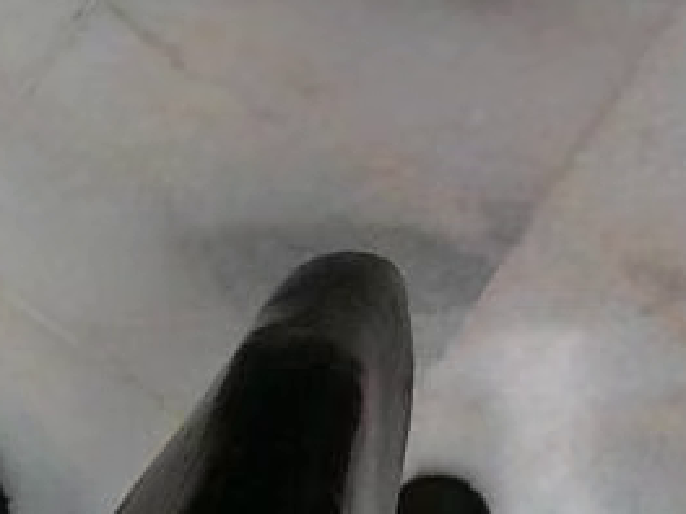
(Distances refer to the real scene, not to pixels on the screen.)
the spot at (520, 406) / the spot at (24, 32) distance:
40.6 cm
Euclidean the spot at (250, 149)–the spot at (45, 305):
16.2 cm
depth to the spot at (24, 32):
70.8 cm
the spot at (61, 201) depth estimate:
68.9 cm
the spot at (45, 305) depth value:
68.2 cm
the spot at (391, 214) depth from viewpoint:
66.4 cm
